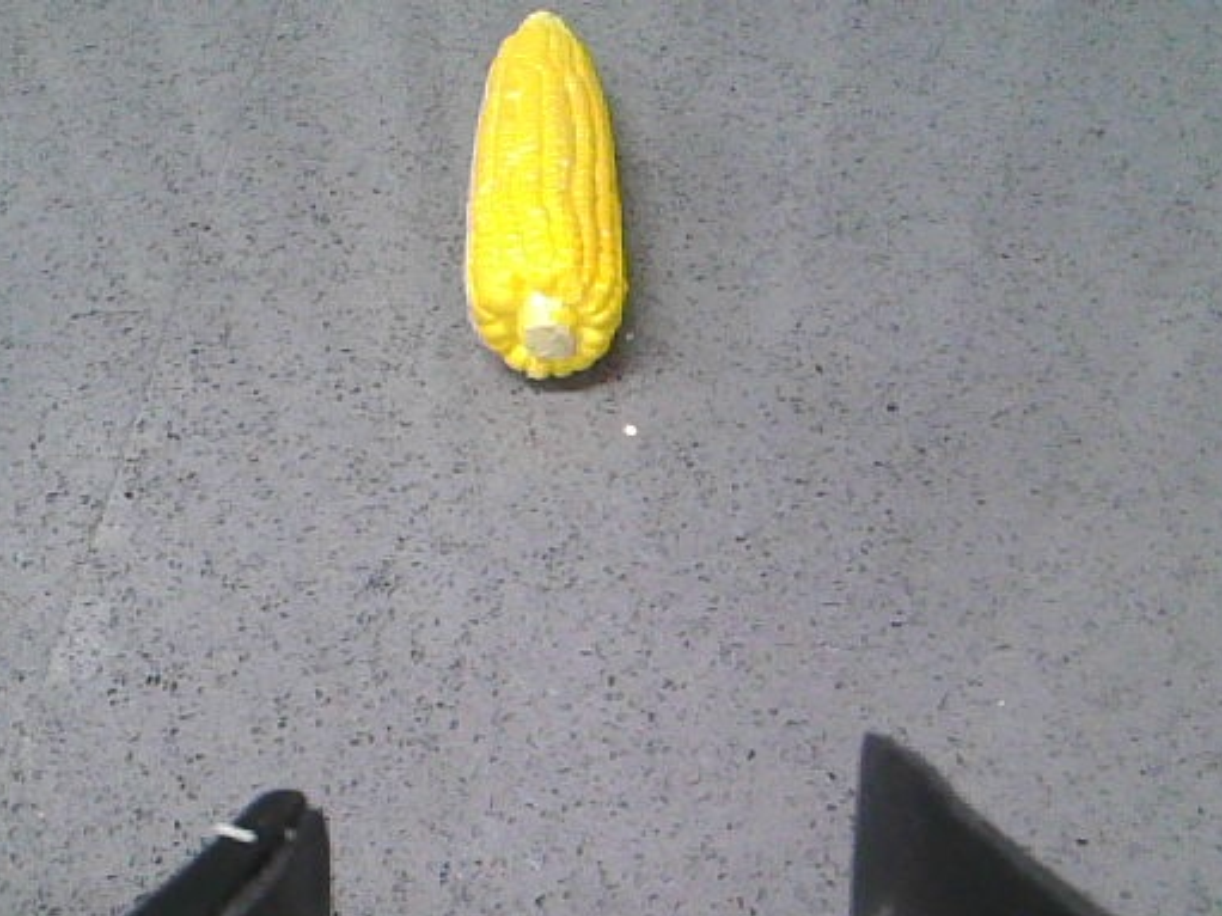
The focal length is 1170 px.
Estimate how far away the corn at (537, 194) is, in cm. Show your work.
Real size ≈ 4.7 cm
Edges: (469, 194), (618, 194)
Apparent size = 618 - 469 = 149 px
Depth = focal length * real size / apparent size = 1170 * 4.7 / 149 = 36.9 cm
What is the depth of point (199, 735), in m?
0.30
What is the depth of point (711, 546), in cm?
33.9
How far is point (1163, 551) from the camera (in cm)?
33.8
